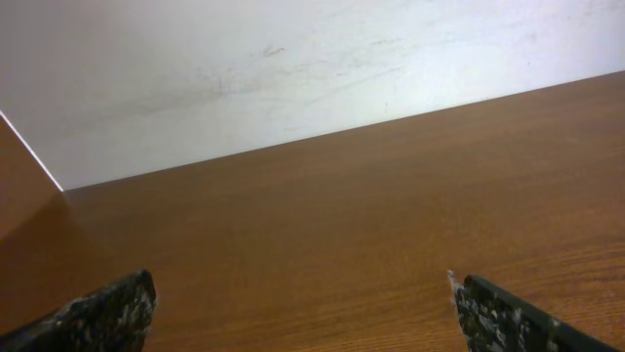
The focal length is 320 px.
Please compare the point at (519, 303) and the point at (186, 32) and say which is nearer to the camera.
the point at (519, 303)

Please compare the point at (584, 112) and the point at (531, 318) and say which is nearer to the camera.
the point at (531, 318)

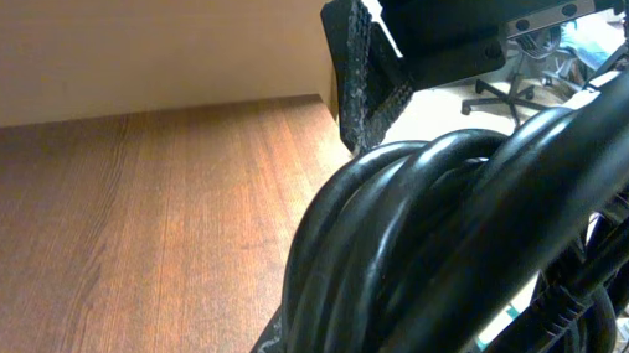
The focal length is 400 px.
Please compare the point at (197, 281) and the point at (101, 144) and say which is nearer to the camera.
the point at (197, 281)

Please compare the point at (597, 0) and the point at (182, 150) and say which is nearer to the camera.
the point at (597, 0)

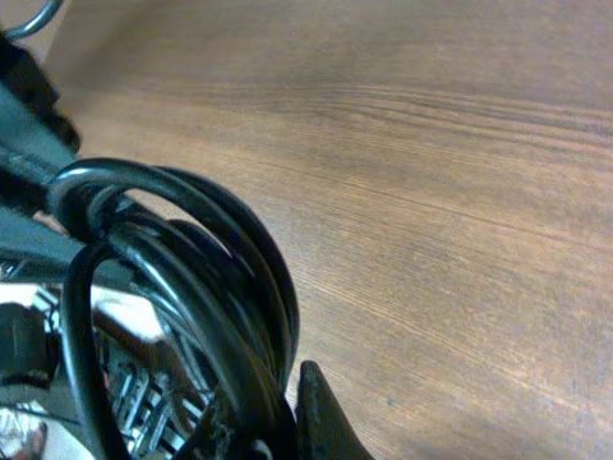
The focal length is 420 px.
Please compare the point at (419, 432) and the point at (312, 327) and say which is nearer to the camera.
the point at (419, 432)

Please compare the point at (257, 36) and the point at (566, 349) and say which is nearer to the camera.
the point at (566, 349)

